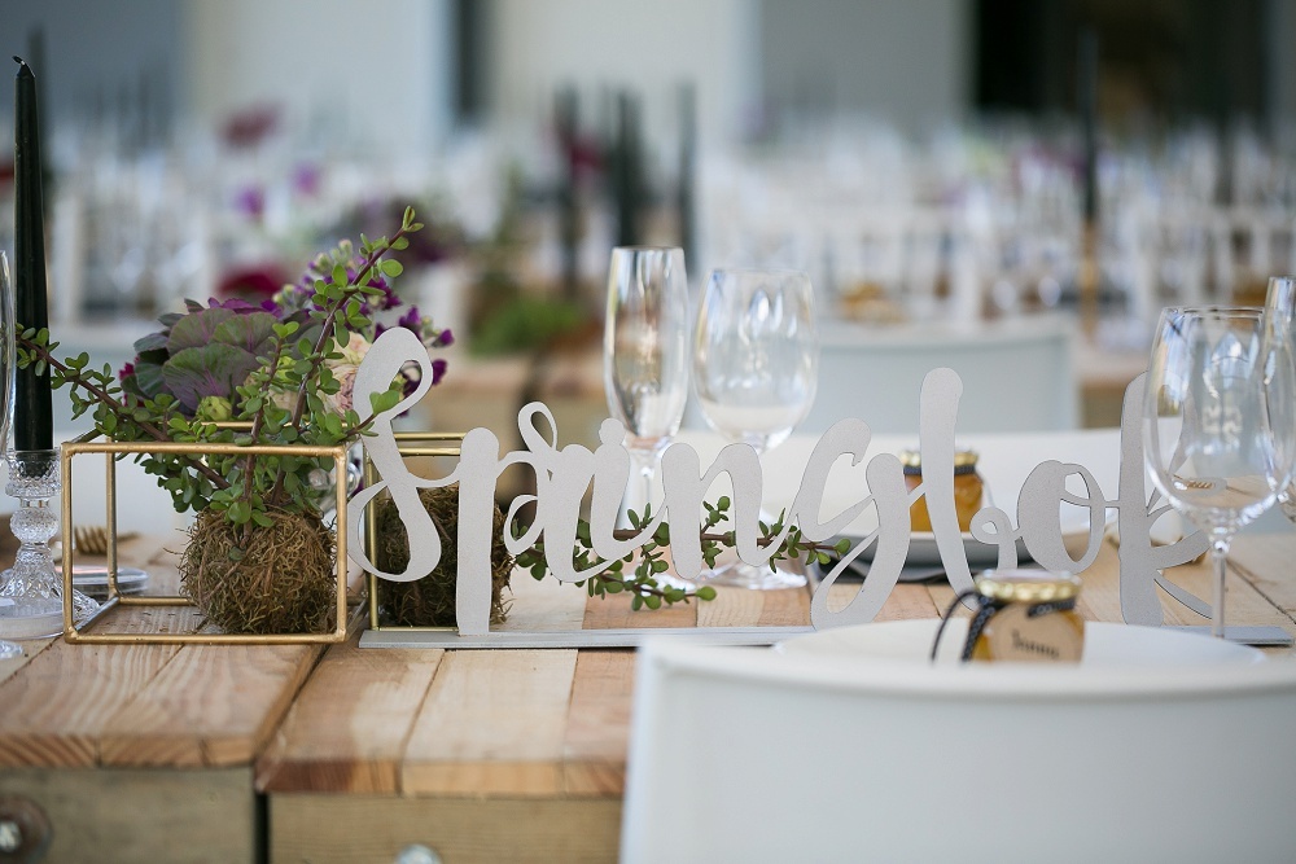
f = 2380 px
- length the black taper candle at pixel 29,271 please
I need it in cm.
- That's around 24.1 centimetres.
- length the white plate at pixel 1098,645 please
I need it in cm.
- That's around 26.9 centimetres.
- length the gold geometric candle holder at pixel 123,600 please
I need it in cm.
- That's around 16.3 centimetres.
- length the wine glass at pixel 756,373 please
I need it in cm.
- That's around 20.6 centimetres.
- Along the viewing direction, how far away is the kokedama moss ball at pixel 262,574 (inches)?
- About 54.9 inches.
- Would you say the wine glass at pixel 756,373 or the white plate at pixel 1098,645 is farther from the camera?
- The wine glass, by depth.
